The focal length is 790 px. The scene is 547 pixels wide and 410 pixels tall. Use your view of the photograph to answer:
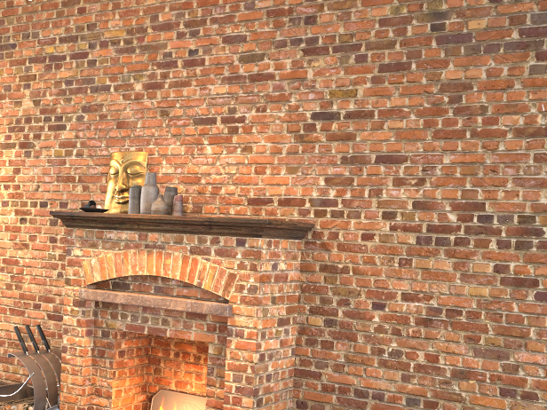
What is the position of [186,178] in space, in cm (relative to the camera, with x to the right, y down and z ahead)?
(-69, -20, 626)

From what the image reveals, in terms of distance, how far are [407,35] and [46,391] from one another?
432cm

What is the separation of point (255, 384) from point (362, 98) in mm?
2091

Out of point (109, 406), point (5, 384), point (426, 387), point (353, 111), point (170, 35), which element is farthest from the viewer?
point (5, 384)

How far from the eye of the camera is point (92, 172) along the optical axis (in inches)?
267

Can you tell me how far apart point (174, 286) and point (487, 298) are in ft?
7.19

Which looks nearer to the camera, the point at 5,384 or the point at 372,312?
the point at 372,312

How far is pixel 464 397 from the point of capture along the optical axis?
4991mm

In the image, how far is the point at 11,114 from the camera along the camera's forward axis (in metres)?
7.35

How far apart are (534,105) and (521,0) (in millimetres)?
653

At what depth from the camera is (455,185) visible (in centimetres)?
513

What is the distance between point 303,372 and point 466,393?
1194 mm

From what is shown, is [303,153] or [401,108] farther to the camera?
[303,153]

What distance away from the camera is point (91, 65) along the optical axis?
6864 millimetres

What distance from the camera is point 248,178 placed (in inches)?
235

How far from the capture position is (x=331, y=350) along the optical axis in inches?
216

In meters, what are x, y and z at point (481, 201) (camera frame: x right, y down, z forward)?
(1.32, -0.02, 5.04)

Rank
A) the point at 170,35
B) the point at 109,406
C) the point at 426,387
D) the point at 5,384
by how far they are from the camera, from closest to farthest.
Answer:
1. the point at 426,387
2. the point at 109,406
3. the point at 170,35
4. the point at 5,384

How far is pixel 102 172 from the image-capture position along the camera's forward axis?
265 inches

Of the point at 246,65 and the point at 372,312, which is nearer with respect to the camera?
the point at 372,312

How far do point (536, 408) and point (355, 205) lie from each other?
1.77 m

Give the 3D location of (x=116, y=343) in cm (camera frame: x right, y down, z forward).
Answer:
(-121, 107, 598)

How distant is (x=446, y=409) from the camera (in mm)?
5048
